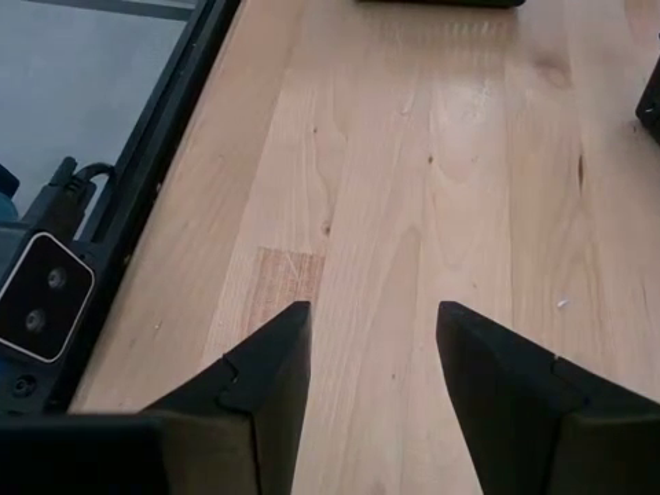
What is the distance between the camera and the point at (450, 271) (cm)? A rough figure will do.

About 22 cm

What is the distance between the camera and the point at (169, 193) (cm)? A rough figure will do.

About 24 cm

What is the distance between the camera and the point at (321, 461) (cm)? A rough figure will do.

About 18 cm

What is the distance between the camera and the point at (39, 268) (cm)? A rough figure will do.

About 17 cm

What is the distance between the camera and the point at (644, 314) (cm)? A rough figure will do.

About 21 cm

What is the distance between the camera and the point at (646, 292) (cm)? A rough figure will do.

About 22 cm

